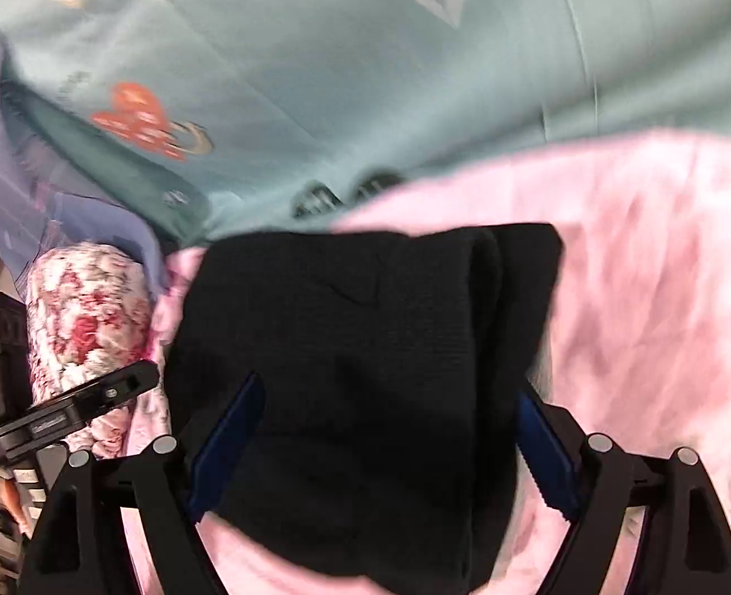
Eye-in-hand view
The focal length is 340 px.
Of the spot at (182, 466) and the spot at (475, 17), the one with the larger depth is the spot at (475, 17).
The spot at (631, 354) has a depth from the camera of 16.3 centimeters.
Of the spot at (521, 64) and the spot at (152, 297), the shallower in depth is the spot at (521, 64).
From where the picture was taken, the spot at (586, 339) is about 18.3 centimeters away.
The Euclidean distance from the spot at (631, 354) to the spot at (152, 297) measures 61.1 centimeters.
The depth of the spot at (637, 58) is 12.3 centimeters.
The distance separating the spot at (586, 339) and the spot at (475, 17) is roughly 21.4 centimeters.
